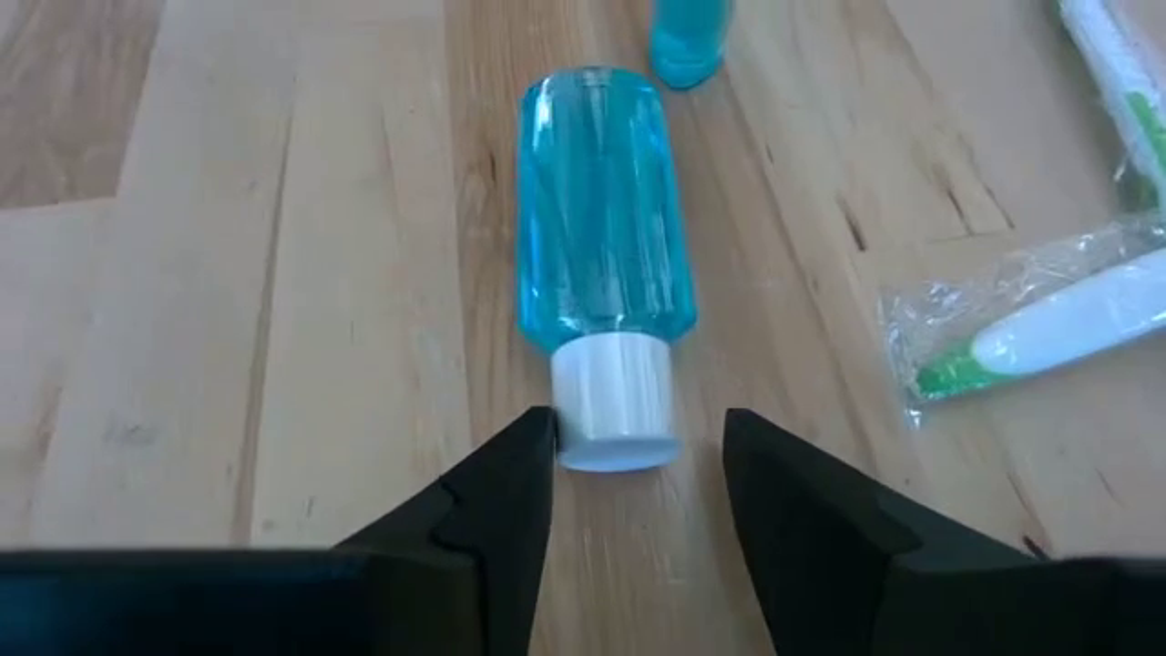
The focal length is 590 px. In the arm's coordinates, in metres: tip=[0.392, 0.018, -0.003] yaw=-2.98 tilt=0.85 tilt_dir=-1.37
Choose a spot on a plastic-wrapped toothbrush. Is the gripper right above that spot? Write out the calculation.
Plastic-wrapped toothbrush: at (1132, 93)
Going straight down, the gripper lands at: (640, 430)
Error right in the image ≈ 0.124 m
Error up in the image ≈ 0.084 m
Image right, in the arm's axes = (cos(yaw), sin(yaw)) = (cos(-2.98), sin(-2.98)) = (-0.987, -0.161)
Image up, in the arm's axes = (-sin(yaw), cos(yaw)) = (0.161, -0.987)
Move = error right * image right + error up * image up = 0.124 * (-0.987, -0.161) + 0.084 * (0.161, -0.987) = (-0.109, -0.103) m
Target = tip + move = (0.392, 0.018) + (-0.109, -0.103) = (0.283, -0.085) m
Distance to move = sqrt((-0.109)^2 + (-0.103)^2) = 0.150 m
Lined up (within 0.02 m)? 0.150 >= 0.02, so no
